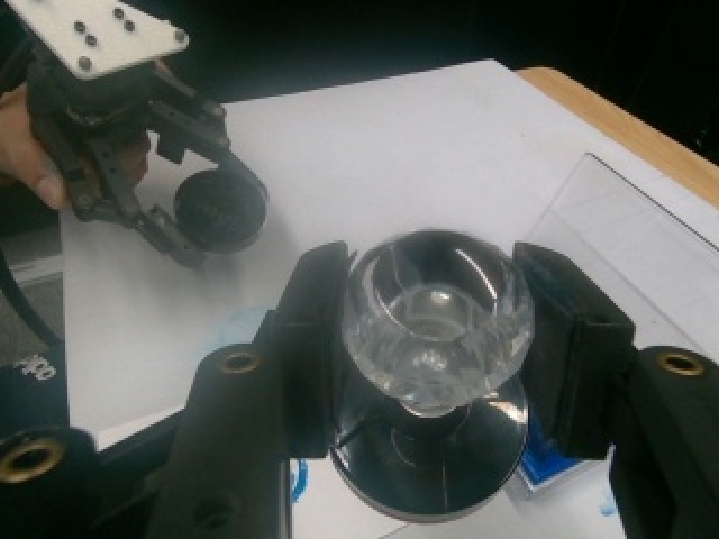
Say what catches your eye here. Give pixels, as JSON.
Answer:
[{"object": "stamp", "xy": [437, 308]}]

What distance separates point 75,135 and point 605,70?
147.2 cm

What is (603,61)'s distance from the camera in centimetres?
134.1

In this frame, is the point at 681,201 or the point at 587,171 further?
the point at 681,201

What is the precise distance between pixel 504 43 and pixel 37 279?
4.491ft

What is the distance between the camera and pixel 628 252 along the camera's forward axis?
0.891 feet

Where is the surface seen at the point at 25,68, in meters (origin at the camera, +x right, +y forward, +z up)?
(-0.180, 0.275, 0.109)

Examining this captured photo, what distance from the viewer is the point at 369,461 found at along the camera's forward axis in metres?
0.096

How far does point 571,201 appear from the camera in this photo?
0.298 metres

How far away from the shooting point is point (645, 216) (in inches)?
10.24

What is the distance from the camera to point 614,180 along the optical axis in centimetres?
27.5

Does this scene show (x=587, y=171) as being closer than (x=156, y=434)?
No

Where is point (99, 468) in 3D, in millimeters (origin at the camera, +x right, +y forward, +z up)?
(-31, 61, -24)

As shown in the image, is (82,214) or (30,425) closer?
(82,214)

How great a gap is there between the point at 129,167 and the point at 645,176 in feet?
1.406

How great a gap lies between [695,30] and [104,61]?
4.869ft

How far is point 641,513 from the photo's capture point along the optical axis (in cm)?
6.2

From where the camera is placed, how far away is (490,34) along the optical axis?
4.383 ft
